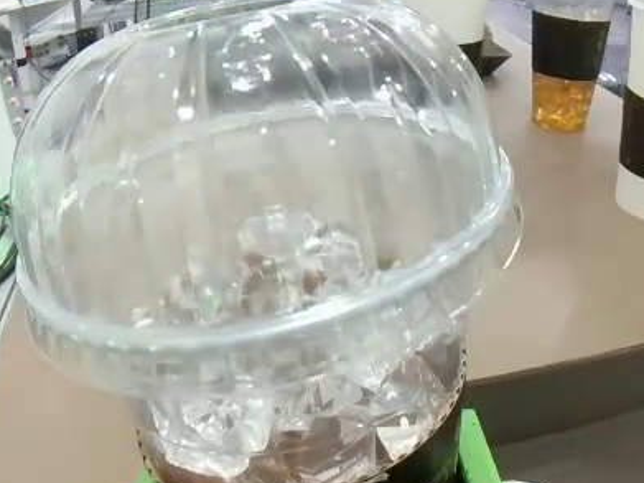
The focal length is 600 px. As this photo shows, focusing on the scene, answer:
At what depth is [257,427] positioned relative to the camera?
0.256ft

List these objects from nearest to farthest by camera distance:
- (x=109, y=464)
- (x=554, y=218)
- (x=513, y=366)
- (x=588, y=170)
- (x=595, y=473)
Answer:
(x=595, y=473)
(x=109, y=464)
(x=513, y=366)
(x=554, y=218)
(x=588, y=170)

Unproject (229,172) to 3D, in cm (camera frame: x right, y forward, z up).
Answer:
(-1.2, 7.7, 0.9)

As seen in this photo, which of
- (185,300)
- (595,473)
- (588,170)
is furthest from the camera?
(588,170)

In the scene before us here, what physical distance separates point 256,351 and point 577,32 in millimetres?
508

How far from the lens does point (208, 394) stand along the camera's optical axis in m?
0.075

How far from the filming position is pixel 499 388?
0.234 metres

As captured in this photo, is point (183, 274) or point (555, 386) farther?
point (555, 386)

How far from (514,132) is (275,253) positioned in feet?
1.659

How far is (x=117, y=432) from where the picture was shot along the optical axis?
0.861ft

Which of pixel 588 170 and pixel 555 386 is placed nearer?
pixel 555 386

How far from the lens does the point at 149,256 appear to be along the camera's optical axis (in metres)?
0.076

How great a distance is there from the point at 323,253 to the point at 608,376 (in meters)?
0.214

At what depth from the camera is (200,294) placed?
7.5cm

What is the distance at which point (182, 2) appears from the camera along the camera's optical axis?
2213 millimetres

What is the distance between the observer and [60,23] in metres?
2.565

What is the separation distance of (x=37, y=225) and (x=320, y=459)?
0.053 meters

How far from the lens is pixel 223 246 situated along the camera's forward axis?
76 millimetres

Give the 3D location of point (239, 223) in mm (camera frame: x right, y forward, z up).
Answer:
(-11, 77, 2)

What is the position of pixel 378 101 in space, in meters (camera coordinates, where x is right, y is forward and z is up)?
(0.008, 0.081, 0.020)

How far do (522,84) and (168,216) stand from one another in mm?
667

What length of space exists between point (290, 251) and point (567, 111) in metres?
0.525

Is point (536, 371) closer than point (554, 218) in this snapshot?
Yes
